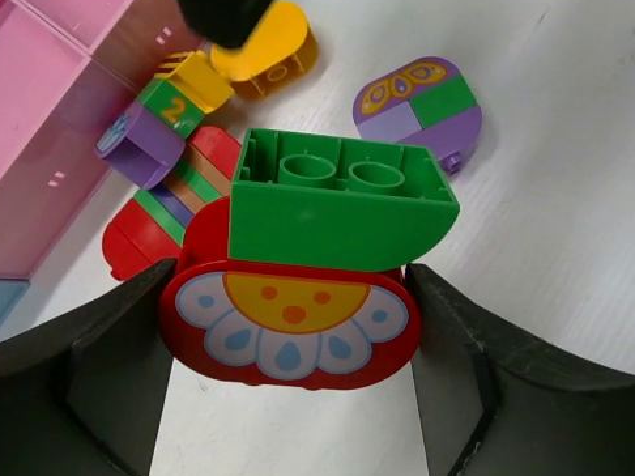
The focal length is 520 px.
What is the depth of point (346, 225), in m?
0.107
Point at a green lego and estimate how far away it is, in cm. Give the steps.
Pixel: (323, 202)
Opposite edges: (231, 192), (456, 215)
Apparent span = sqrt((456 - 231)**2 + (215 - 192)**2) = 226 px
Physical span ~ 4.7 cm
Distance from the camera = focal length * physical span / apparent span = 520 * 4.7 / 226 = 10.8 cm
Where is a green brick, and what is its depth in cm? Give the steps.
Pixel: (447, 100)
Opposite edges: (416, 115), (469, 88)
Apparent span = sqrt((469 - 416)**2 + (115 - 88)**2) = 59 px
Physical span ~ 3.2 cm
Distance from the camera = focal length * physical span / apparent span = 520 * 3.2 / 59 = 28.2 cm
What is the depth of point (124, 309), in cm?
10.5
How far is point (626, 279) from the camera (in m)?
0.274
